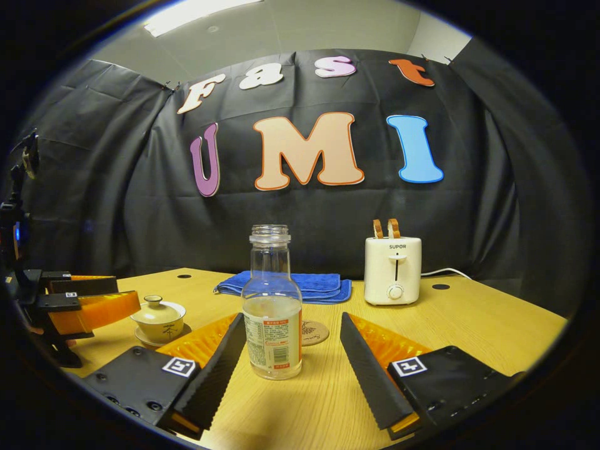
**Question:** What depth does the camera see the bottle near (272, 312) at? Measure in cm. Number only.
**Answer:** 15.5

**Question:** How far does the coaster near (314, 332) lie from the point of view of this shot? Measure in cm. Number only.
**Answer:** 28.3

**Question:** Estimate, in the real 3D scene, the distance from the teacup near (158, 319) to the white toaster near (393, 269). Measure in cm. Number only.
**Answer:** 42.0

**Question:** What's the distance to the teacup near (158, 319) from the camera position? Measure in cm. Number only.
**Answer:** 18.7

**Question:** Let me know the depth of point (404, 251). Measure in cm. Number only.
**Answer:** 35.7

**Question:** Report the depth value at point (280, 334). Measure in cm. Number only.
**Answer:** 15.5

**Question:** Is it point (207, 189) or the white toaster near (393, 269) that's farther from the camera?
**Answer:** point (207, 189)

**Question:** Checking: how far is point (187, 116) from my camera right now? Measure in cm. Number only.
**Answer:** 87.4

